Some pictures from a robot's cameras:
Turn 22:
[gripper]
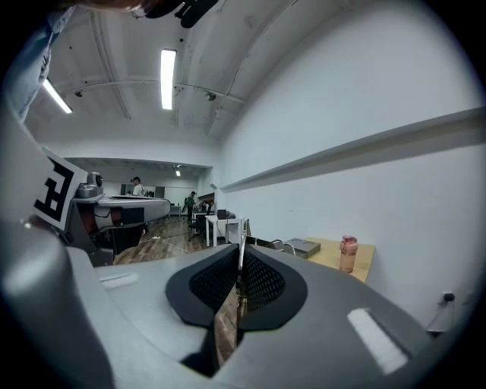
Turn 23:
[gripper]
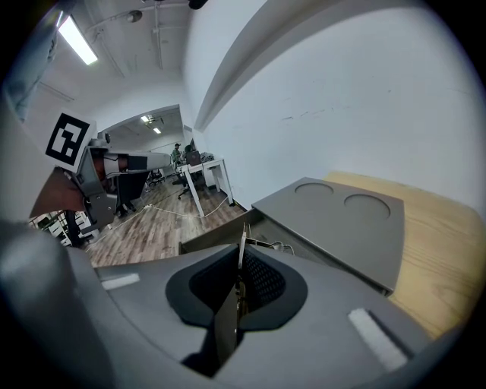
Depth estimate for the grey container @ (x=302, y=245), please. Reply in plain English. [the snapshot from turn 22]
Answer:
The distance between the camera and the grey container @ (x=302, y=245) comes out to 2.4 feet.
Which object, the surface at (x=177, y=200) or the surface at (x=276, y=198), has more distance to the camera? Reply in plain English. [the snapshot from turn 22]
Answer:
Between the surface at (x=177, y=200) and the surface at (x=276, y=198), the one lying at greater depth is the surface at (x=177, y=200).
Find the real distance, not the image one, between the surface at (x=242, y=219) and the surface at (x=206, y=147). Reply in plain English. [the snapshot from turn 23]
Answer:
From the surface at (x=242, y=219) to the surface at (x=206, y=147) it is 8.4 feet.
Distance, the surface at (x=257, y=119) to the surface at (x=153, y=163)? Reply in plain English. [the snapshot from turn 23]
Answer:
The direct distance between the surface at (x=257, y=119) and the surface at (x=153, y=163) works out to 2.6 feet.
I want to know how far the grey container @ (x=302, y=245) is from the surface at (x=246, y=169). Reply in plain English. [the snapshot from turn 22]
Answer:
The actual distance between the grey container @ (x=302, y=245) and the surface at (x=246, y=169) is close to 4.9 feet.
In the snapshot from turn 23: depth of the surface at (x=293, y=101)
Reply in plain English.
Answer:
The camera is separated from the surface at (x=293, y=101) by 1.5 feet.
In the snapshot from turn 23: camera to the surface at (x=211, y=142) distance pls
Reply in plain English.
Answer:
Relative to the camera, the surface at (x=211, y=142) sits at a depth of 6.5 feet.
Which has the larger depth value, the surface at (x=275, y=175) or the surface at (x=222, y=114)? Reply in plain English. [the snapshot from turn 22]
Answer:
Ranking the surface at (x=275, y=175) and the surface at (x=222, y=114) by depth, the farther comes out as the surface at (x=222, y=114).
